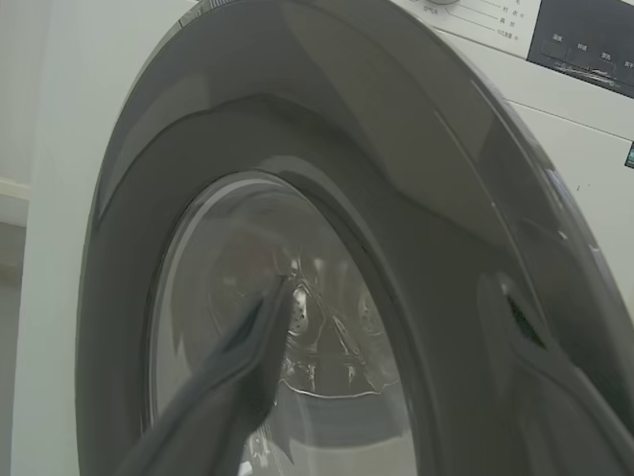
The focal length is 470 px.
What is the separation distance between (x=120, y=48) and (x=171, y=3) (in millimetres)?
57

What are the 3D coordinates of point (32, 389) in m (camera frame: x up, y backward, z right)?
(-0.146, -0.496, -0.274)

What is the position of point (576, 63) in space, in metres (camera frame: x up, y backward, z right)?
(0.167, -0.408, 0.248)

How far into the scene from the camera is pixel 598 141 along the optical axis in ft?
1.388

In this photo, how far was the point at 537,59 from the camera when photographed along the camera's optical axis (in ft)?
1.336

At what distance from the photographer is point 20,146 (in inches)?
49.02

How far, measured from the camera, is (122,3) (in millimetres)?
388

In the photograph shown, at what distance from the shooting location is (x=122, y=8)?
0.389 meters

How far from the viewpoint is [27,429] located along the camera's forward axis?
51.1 centimetres

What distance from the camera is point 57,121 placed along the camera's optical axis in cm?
41.6

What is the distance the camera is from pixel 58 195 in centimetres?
43.7

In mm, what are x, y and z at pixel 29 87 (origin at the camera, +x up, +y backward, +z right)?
(364, -1191, -689)

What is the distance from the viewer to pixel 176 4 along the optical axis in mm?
384
